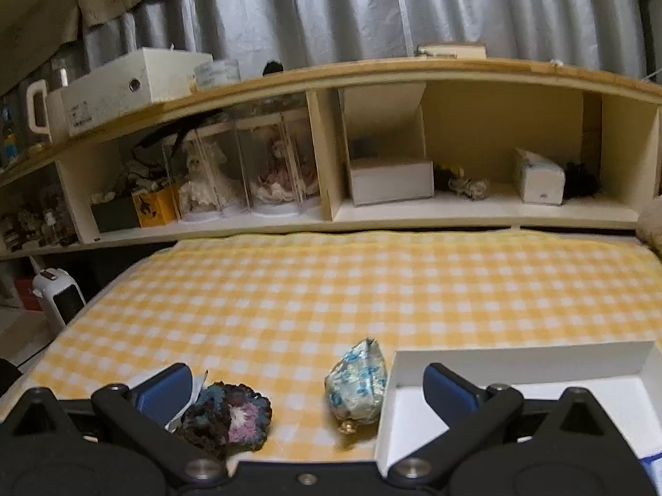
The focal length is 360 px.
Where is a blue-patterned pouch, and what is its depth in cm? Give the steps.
Position in the image: (358, 388)
Endpoints: (326, 397), (387, 375)
Size in pixels = √((387 − 326)² + (397 − 375)²) = 65 px
True size ≈ 6.2 cm
Depth = focal length × true size ÷ size in pixels = 360 × 6.2 ÷ 65 = 34.3 cm
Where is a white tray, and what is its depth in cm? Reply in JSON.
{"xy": [544, 362], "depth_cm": 30.7}
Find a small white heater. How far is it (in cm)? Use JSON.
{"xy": [60, 299], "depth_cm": 73.4}
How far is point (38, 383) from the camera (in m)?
0.395
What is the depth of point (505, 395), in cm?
8.0
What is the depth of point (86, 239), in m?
0.861
